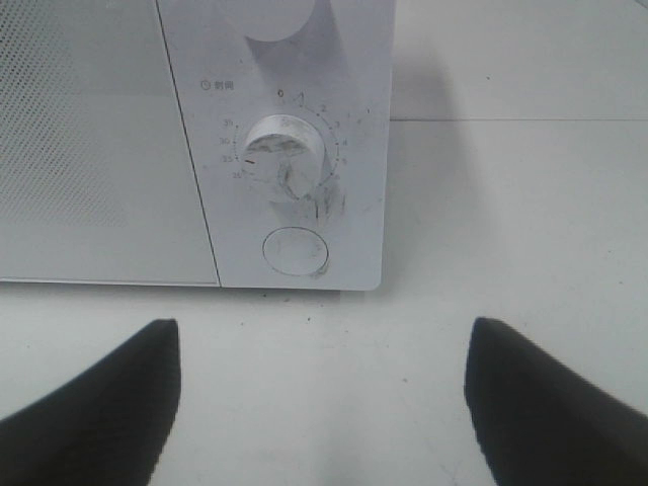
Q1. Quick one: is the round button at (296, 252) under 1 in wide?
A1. no

